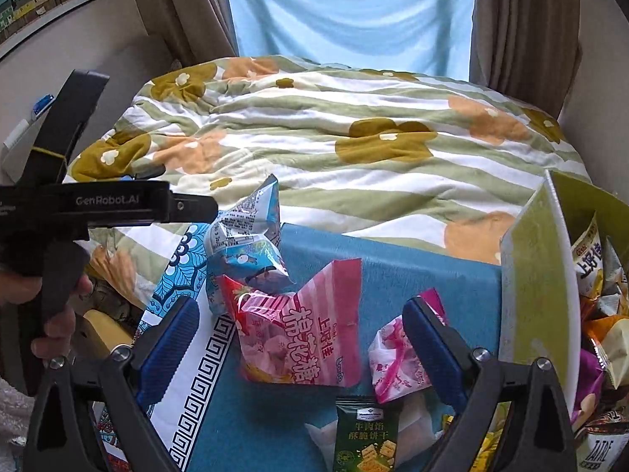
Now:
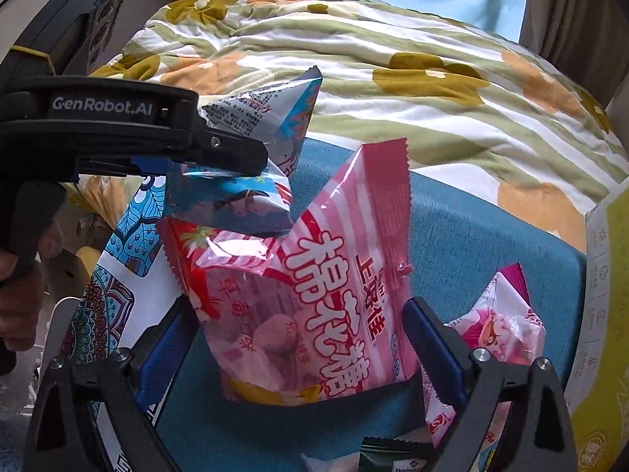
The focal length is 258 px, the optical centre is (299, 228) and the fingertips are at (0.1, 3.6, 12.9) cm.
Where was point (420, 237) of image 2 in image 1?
[362, 281]
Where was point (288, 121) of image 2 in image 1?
[270, 213]
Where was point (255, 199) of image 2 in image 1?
[270, 272]
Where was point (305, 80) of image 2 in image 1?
[270, 184]
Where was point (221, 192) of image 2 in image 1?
[249, 270]
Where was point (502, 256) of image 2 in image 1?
[423, 285]
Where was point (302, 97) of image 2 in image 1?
[272, 196]
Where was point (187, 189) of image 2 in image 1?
[228, 270]
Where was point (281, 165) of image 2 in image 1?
[273, 240]
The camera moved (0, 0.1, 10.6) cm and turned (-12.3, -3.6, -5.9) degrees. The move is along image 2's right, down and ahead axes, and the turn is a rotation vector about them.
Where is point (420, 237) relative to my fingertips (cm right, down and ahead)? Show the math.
Match in image 1: (362, 281)
Lens distortion: too large to triangulate
Estimated depth ≈ 15.3 cm
Right of the camera ≈ 7.8 cm
Down from the camera ≈ 0.5 cm
From the fingertips = (right, down, depth) - fingertips = (7.8, 0.5, 15.3) - (0.1, 3.6, 12.9) = (7.7, -3.1, 2.4) cm
Between the fingers? no
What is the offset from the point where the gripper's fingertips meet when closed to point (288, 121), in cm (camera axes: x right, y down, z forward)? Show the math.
Match in image 1: (270, 213)
Lens distortion: too large to triangulate
Estimated depth ≈ 13.5 cm
Right of the camera ≈ -0.6 cm
Down from the camera ≈ -6.0 cm
From the fingertips = (right, down, depth) - fingertips = (-0.6, -6.0, 13.5) - (0.1, 3.6, 12.9) = (-0.7, -9.6, 0.6) cm
Between the fingers? no
